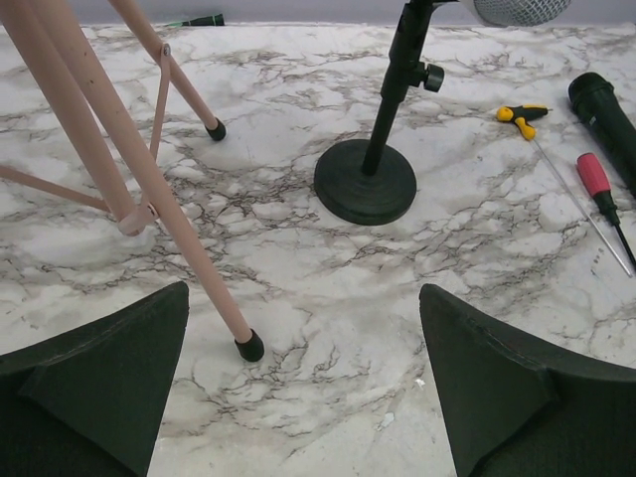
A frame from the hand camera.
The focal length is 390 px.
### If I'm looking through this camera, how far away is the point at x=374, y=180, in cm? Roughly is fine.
Approx. 41 cm.

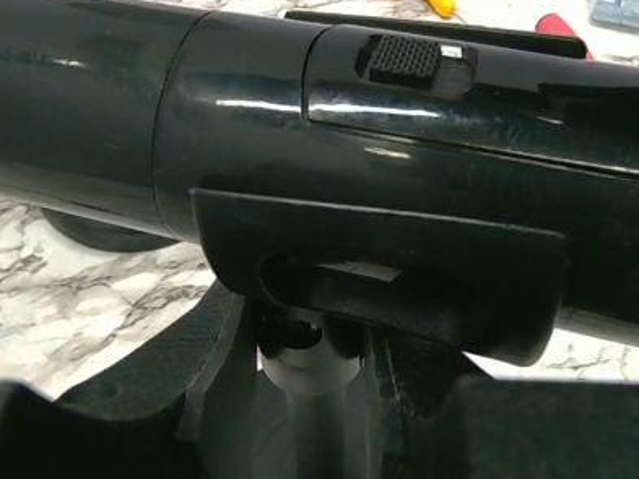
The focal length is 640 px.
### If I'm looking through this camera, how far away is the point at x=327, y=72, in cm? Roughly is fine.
Approx. 8 cm.

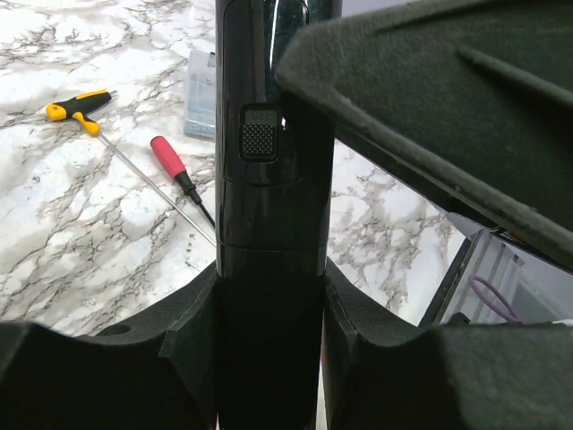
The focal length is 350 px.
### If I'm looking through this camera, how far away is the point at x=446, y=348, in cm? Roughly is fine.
Approx. 3 cm.

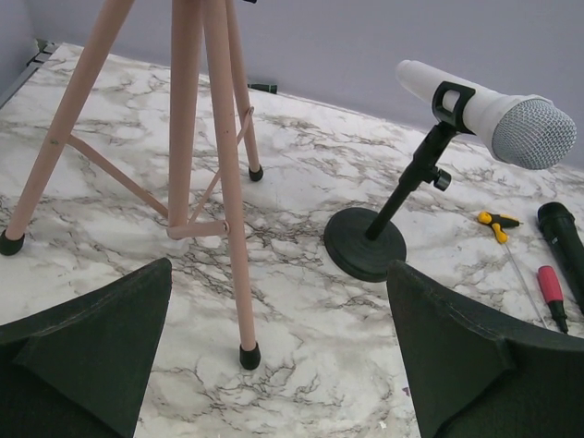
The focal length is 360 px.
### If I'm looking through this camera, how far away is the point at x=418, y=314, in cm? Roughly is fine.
Approx. 11 cm.

